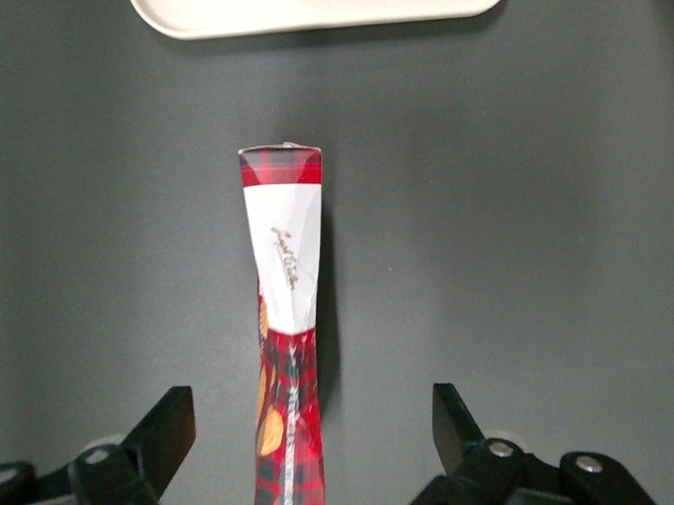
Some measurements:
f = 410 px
depth reading for the cookie box at (x=284, y=346):
201 mm
the cookie box at (x=284, y=346) lateral side:
left
